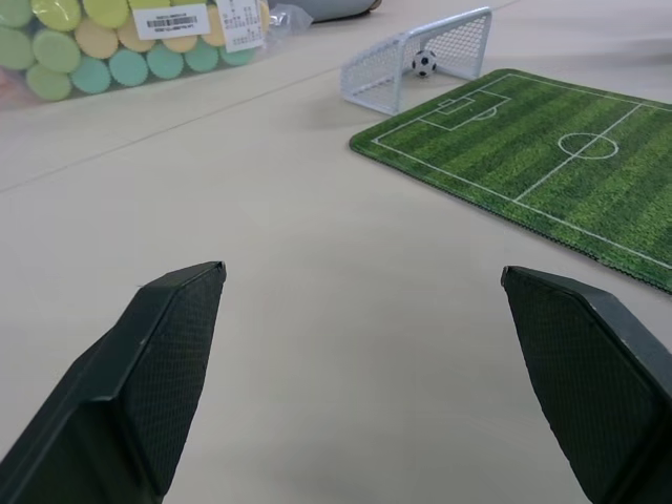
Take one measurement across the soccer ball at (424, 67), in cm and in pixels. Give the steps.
Physical size ≈ 2.3 cm
Edges: (424, 49), (424, 77)
Size in pixels = 77 - 49 = 28 px
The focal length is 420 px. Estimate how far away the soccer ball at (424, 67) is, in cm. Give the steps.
Distance = focal length · physical size / size in pixels = 420 · 2.3 / 28 = 34.5 cm
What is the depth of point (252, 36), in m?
0.437
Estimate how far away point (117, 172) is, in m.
0.272
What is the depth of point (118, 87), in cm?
42.2
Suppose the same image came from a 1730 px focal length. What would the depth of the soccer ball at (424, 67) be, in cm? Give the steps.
Distance = focal length · physical size / size in pixels = 1730 · 2.3 / 28 = 142.1 cm
